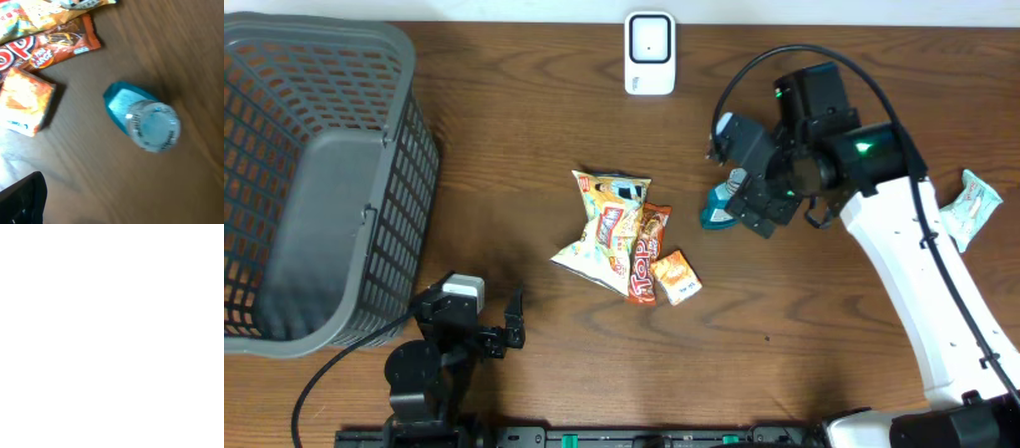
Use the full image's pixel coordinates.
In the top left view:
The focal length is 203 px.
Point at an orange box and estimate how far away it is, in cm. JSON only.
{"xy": [23, 100], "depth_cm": 24.7}
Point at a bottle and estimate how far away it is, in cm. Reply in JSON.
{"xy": [143, 118], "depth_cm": 12.4}
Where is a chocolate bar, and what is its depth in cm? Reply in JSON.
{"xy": [23, 52], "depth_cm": 24.5}
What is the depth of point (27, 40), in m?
0.241
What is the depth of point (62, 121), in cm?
28.5
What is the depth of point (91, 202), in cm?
30.4
